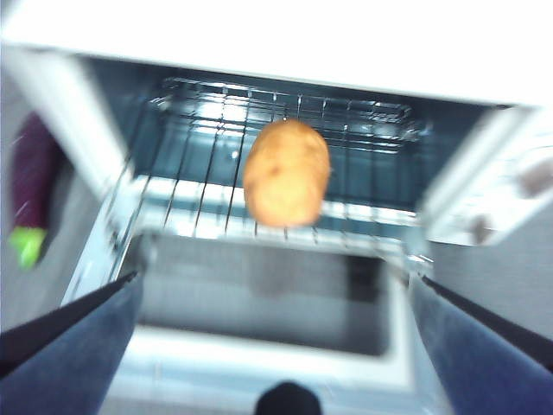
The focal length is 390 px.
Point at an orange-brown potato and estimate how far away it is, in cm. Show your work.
Pixel: (285, 172)
Edge pixels: (273, 227), (299, 121)
Size in the image = √((299 − 273)² + (227 − 121)²) = 109 px
Real size ≈ 7.8 cm
Depth = focal length × real size ÷ size in the image = 390 × 7.8 ÷ 109 = 27.9 cm
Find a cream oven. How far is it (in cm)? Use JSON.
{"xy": [259, 35], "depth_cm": 21.9}
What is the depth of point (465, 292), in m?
0.37
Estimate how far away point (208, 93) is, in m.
0.39
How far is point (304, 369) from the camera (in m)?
0.32
